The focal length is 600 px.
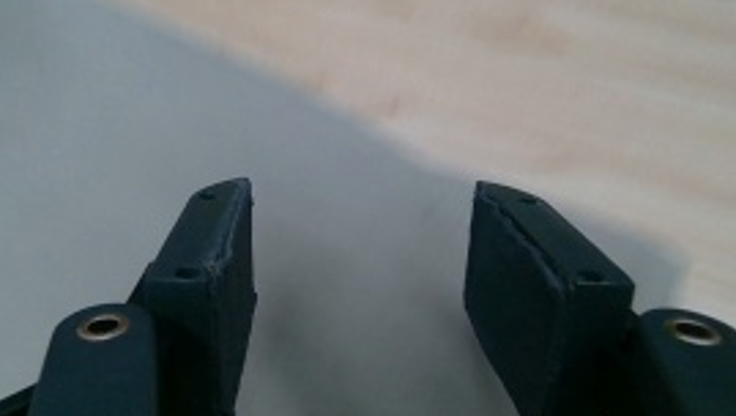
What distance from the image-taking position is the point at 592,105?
8.88 inches

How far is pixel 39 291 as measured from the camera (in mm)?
181

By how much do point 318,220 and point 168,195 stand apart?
5.4cm

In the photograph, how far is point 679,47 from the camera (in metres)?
0.243

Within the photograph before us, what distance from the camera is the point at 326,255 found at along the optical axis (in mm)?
188

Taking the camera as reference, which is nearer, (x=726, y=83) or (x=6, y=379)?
(x=6, y=379)

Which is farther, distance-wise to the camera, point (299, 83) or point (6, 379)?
point (299, 83)

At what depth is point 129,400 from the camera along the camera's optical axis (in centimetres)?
5.9

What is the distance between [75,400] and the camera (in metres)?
0.058

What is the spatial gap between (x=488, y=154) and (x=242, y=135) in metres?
0.090

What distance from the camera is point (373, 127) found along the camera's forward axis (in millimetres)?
221

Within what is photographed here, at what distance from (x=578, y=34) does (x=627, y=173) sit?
7.3 cm

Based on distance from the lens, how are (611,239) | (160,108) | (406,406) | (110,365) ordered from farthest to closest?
(160,108), (611,239), (406,406), (110,365)

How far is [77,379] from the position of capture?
0.061 m

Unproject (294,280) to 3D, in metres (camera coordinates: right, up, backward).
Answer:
(-0.023, -0.022, -0.183)

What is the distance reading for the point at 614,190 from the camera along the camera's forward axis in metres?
0.203

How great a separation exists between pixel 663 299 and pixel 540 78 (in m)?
0.096

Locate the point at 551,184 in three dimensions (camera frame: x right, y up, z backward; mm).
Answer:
(60, 8, -205)

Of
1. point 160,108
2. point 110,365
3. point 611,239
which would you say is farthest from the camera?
point 160,108

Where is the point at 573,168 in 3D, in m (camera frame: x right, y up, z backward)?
(0.069, 0.013, -0.209)

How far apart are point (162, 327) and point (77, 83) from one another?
202 mm

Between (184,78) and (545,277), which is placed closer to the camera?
(545,277)

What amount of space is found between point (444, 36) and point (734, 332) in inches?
7.71
